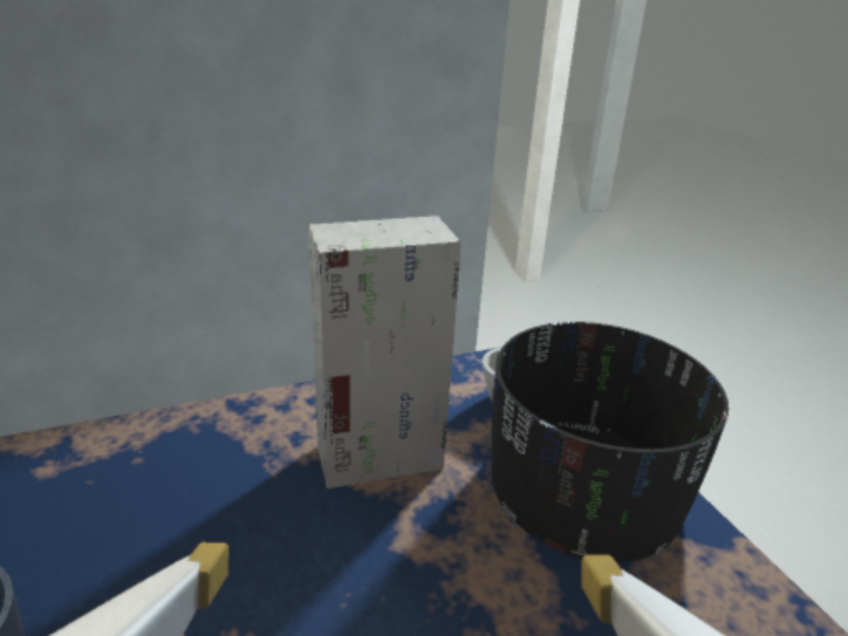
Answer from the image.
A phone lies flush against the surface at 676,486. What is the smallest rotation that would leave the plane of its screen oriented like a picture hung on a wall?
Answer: 2 degrees
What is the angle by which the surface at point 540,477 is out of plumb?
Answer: 3 degrees
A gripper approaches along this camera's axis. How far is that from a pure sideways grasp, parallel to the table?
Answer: 29 degrees
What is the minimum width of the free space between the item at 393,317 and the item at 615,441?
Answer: 33 millimetres
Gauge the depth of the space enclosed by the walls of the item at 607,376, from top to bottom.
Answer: 104 millimetres
